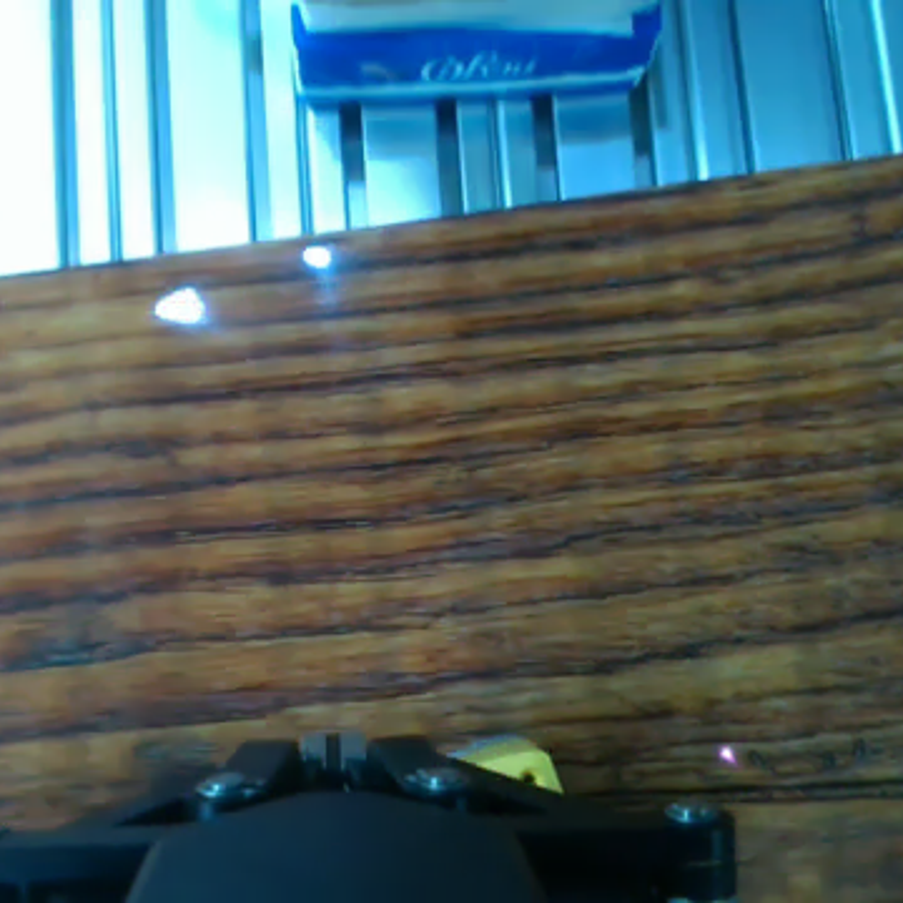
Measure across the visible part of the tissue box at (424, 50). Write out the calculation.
Actual size ≈ 13.8 cm
Edge pixels: (297, 50), (653, 50)
Size in the image = 653 − 297 = 356 px
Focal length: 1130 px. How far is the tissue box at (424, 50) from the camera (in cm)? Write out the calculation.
Depth = focal length × actual size ÷ size in the image = 1130 × 13.8 ÷ 356 = 43.8 cm
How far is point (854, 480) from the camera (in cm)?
44.0
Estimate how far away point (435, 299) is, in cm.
45.6
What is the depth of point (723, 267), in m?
0.46
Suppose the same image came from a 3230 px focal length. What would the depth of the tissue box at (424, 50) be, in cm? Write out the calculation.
Depth = focal length × actual size ÷ size in the image = 3230 × 13.8 ÷ 356 = 125.2 cm
